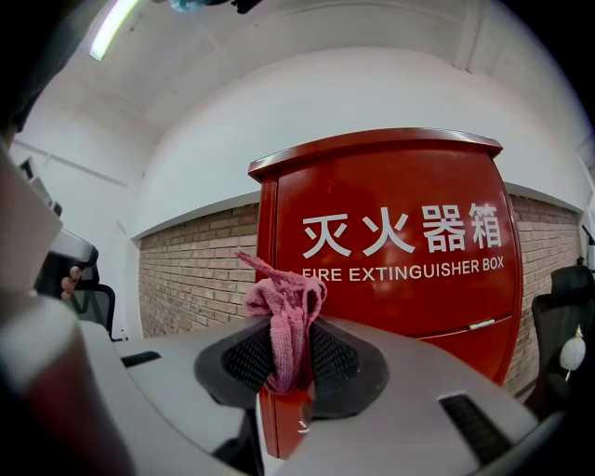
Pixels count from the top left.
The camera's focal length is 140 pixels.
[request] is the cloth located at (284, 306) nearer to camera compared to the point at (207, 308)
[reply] yes
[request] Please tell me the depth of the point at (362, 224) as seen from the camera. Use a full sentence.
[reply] Along the camera's viewing axis, the point at (362, 224) is 12.4 cm out.
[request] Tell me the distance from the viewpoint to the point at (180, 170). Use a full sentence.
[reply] The point at (180, 170) appears at a camera distance of 84.1 cm.
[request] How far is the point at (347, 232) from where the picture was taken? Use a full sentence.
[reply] Relative to the camera, the point at (347, 232) sits at a depth of 12.9 cm.
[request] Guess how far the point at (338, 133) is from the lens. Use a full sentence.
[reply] In this image, the depth of the point at (338, 133) is roughly 47.8 cm.
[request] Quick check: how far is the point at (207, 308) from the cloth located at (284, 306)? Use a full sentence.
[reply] From the point at (207, 308) to the cloth located at (284, 306) it is 87.6 cm.
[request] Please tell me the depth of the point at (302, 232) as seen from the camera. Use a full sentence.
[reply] The point at (302, 232) lies at roughly 14.7 cm from the camera.
